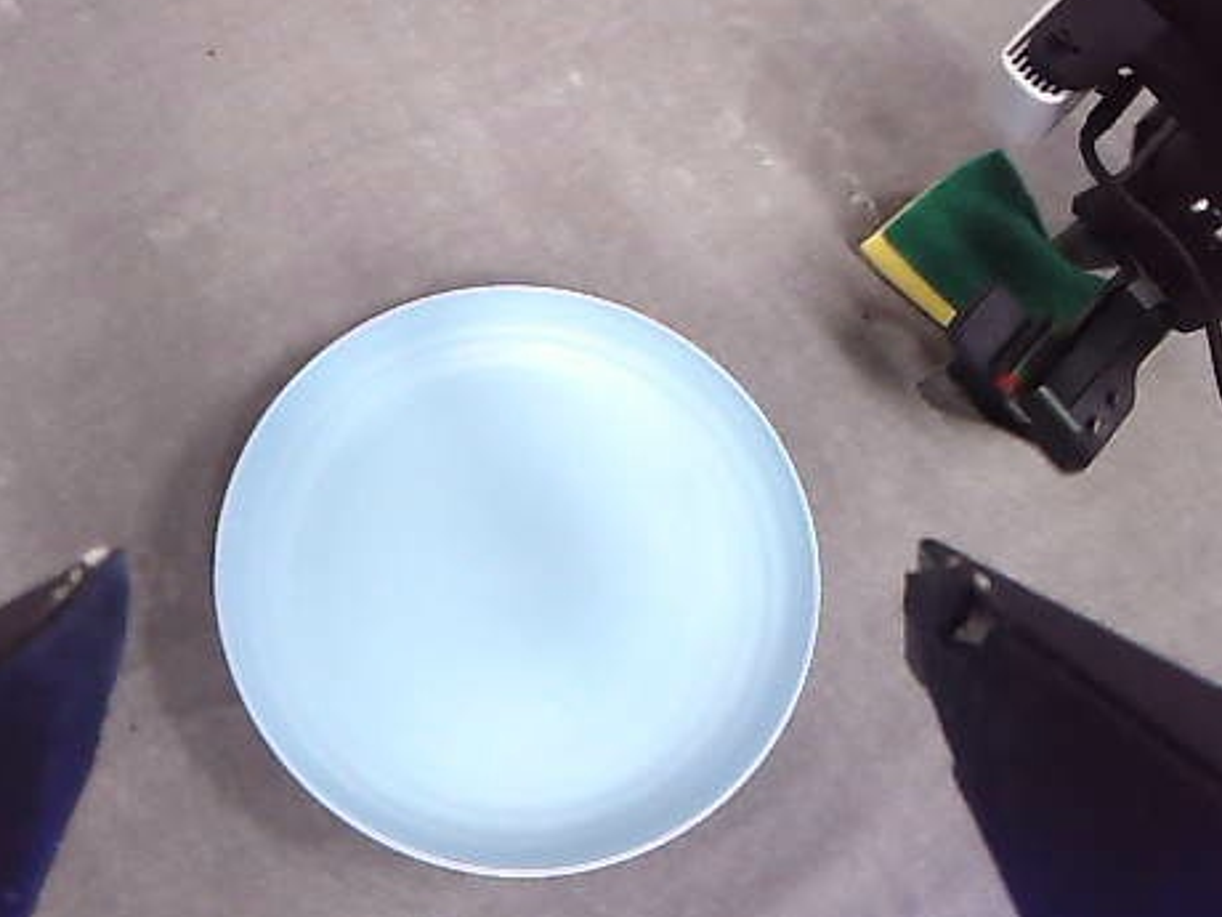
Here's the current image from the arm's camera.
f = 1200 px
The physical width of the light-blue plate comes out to 20.1 cm.
